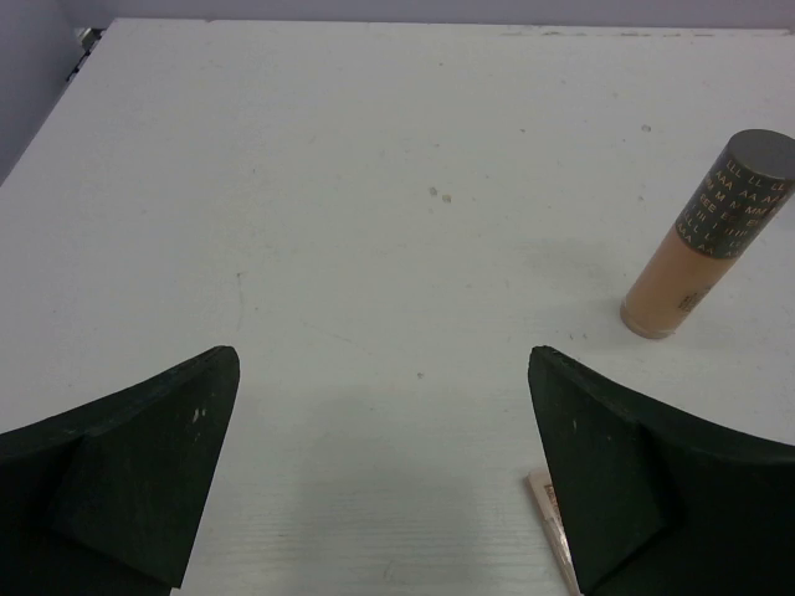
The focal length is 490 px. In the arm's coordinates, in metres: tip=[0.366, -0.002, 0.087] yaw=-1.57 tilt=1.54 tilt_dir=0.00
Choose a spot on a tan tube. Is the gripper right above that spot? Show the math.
Tan tube: pixel (747, 186)
Where the gripper would land: (386, 463)
Error right in the image ≈ 0.135 m
Error up in the image ≈ 0.067 m
Image right, in the arm's axes = (cos(yaw), sin(yaw)) = (cos(-1.57), sin(-1.57)) = (0.001, -1.000)
Image up, in the arm's axes = (-sin(yaw), cos(yaw)) = (1.000, 0.001)
Move = error right · image right + error up · image up = 0.135 · (0.001, -1.000) + 0.067 · (1.000, 0.001) = (0.067, -0.135) m
Goal = tip + move = (0.366, -0.002) + (0.067, -0.135) = (0.433, -0.137) m
Length of the move = √(0.067² + (-0.135)²) = 0.151 m
Lined up (within 0.02 m)? 0.151 ≥ 0.02, so no
